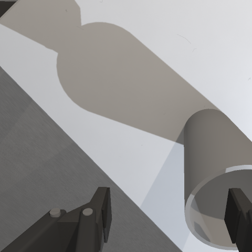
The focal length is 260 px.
To aim the arm at the cup, jog it 3.2 cm right and 1.8 cm up.
In camera coordinates, the cup has a depth of 16.0 cm.
